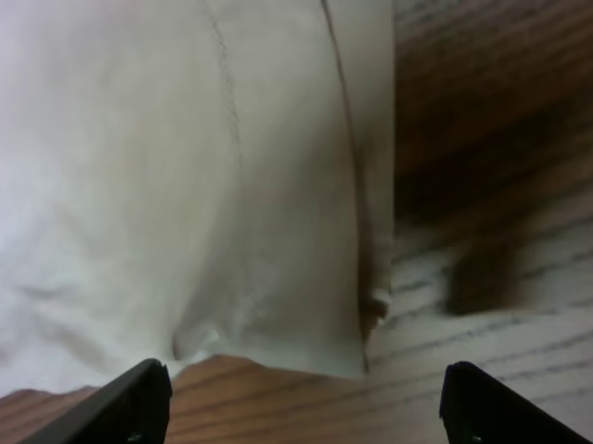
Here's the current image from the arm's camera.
Query: To get my fingers lined up with the beige cloth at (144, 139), which way and how far do I move sideways?
Result: Left 4.5 centimeters
Query: how far forward must the claw go to be level with the beige cloth
Result: 4.4 centimeters
